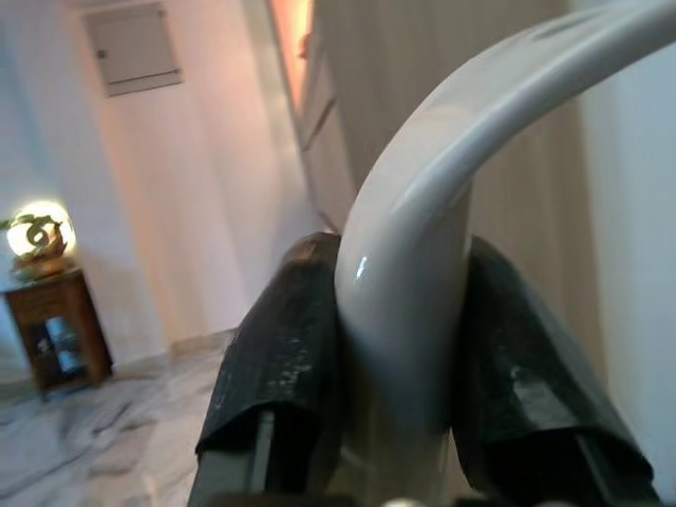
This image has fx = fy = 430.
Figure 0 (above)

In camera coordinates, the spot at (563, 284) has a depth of 83.6cm.
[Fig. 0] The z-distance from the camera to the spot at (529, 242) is 81.0cm.
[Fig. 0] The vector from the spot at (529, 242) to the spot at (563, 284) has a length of 11.7cm.
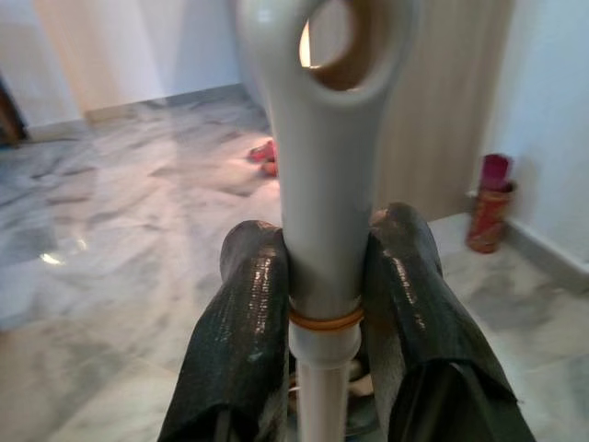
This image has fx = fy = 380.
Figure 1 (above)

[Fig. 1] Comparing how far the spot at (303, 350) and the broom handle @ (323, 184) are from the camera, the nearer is the broom handle @ (323, 184).
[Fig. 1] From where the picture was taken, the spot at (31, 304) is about 114.6cm away.
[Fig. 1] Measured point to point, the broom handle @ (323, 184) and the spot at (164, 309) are 111.2cm apart.
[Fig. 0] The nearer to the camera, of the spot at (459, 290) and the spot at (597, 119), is the spot at (459, 290).
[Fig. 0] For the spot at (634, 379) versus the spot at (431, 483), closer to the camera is the spot at (431, 483).
